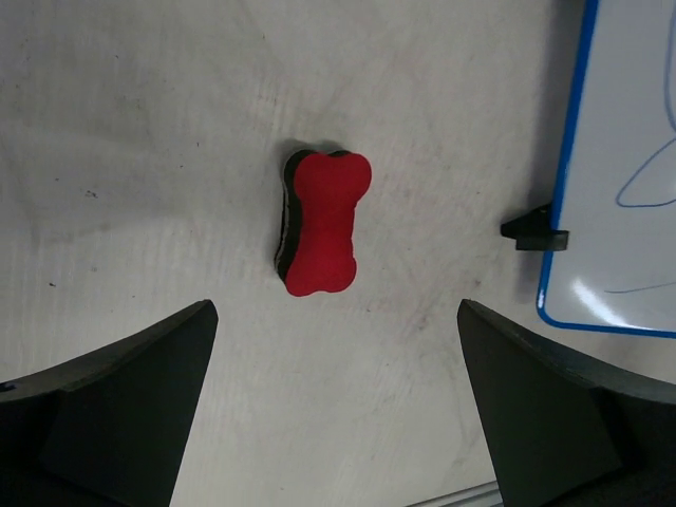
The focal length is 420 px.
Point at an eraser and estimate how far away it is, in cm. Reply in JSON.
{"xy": [324, 185], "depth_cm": 18.5}
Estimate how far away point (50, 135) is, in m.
0.15
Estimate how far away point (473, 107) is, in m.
0.23
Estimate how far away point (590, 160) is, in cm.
24.0
